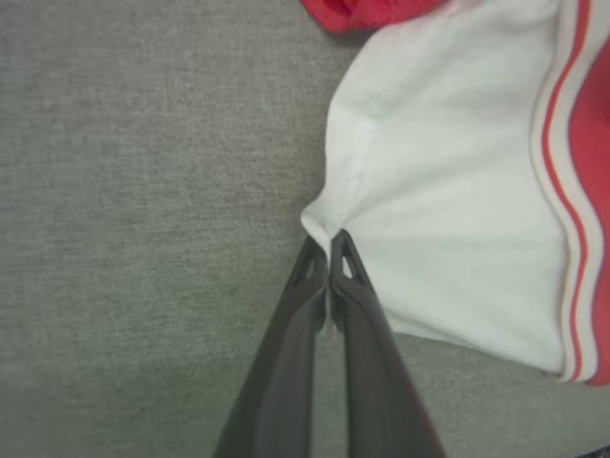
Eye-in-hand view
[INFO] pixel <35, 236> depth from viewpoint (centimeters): 10.1
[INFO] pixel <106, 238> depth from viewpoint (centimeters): 10.3
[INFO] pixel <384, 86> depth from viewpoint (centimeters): 11.1
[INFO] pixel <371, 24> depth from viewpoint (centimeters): 10.5
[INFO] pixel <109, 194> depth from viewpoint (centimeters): 10.3
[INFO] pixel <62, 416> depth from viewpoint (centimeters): 10.6
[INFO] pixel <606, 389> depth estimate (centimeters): 13.3
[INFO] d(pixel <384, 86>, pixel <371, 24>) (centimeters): 2.1
